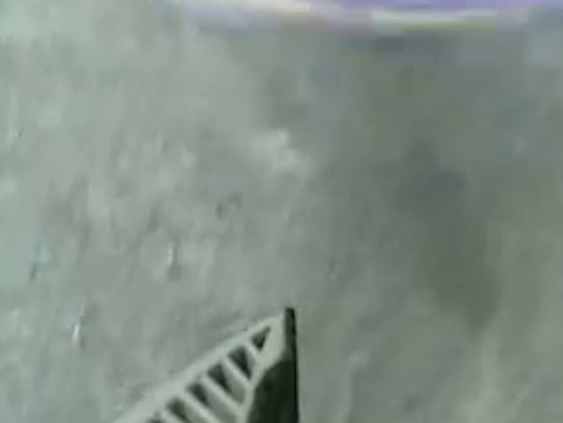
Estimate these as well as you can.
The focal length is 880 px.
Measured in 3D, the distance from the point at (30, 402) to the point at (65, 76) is 11.1 centimetres.
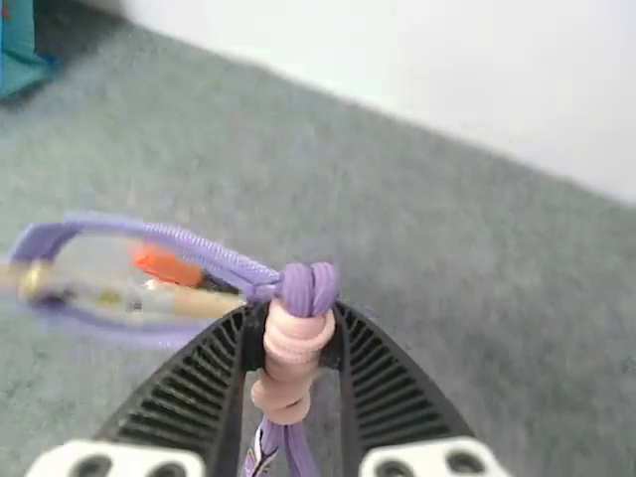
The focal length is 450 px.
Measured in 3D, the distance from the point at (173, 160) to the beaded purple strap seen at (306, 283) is 36.6 centimetres.
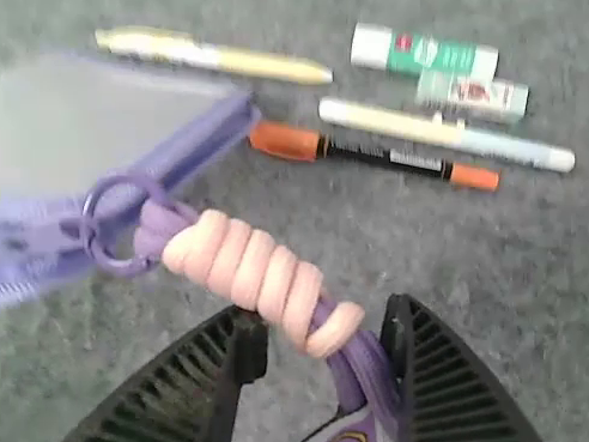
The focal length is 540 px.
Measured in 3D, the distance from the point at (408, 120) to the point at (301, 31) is 8.8 centimetres.
